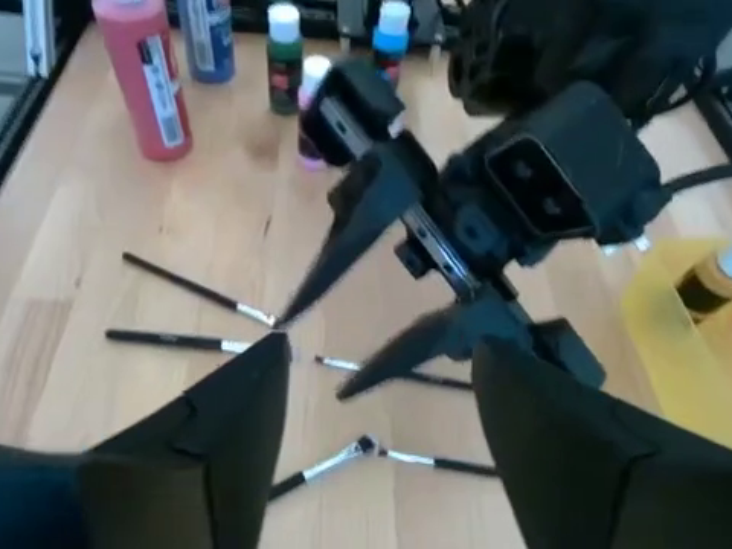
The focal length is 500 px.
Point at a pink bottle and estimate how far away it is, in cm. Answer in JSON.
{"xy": [147, 75], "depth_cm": 38.1}
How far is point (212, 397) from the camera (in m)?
0.07
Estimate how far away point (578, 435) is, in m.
0.07
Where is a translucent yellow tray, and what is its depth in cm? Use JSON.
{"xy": [712, 397], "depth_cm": 30.9}
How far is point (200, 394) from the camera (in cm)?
7.4
